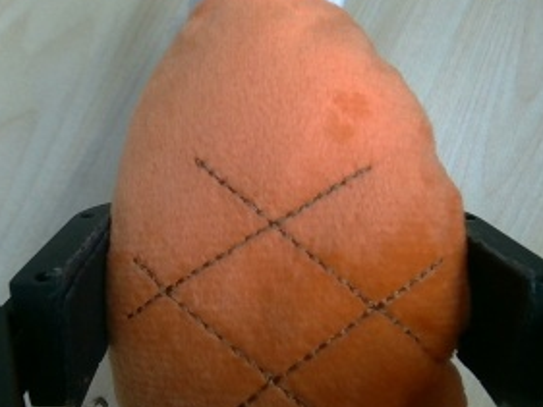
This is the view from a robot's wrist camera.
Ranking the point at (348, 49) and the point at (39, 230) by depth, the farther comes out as the point at (39, 230).
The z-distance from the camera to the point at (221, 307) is 7.0cm.
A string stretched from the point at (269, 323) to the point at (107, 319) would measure 3.2cm.
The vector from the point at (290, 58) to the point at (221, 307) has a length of 4.5cm.
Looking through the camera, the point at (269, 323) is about 6.9cm away.
